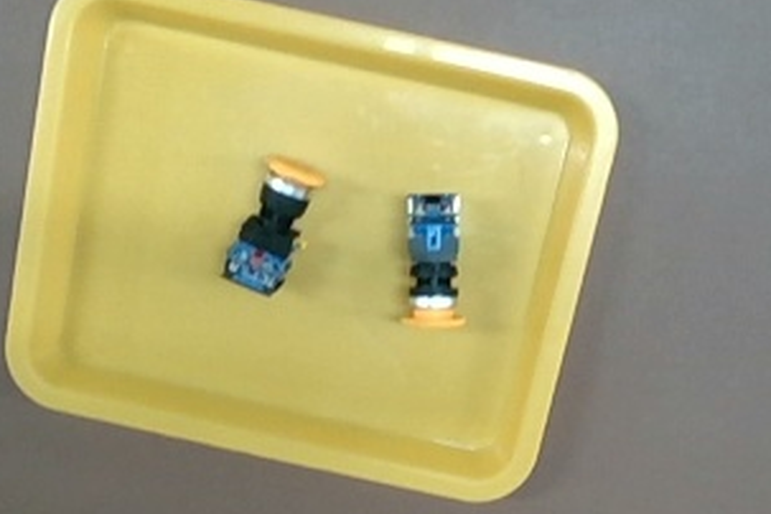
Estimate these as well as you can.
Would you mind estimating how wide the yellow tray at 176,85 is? about 329 millimetres
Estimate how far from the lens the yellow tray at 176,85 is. about 590 millimetres
